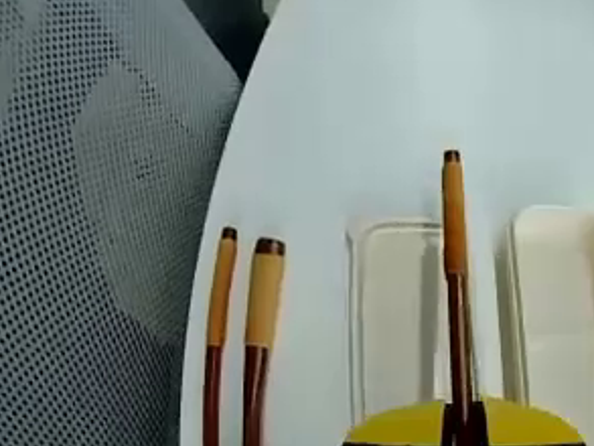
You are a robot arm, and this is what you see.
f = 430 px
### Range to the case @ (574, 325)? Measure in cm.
16.8 cm

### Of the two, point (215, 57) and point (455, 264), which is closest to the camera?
Point (455, 264)

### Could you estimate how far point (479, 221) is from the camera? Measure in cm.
20.9 cm

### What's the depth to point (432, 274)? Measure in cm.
19.9 cm

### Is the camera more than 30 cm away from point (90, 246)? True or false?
False

